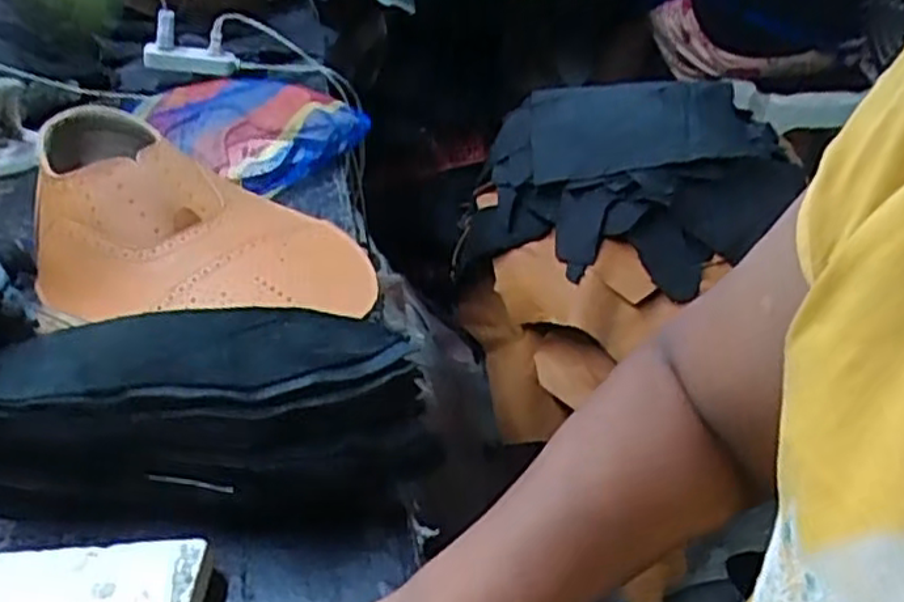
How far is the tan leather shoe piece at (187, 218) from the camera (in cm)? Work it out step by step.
Endpoints: (35, 288), (376, 273)
Physical span ~ 25.1 cm
Apparent span = sqrt((376 - 35)**2 + (288 - 273)**2) = 341 px
Focal length ~ 820 px
Depth = focal length * physical span / apparent span = 820 * 25.1 / 341 = 60.4 cm
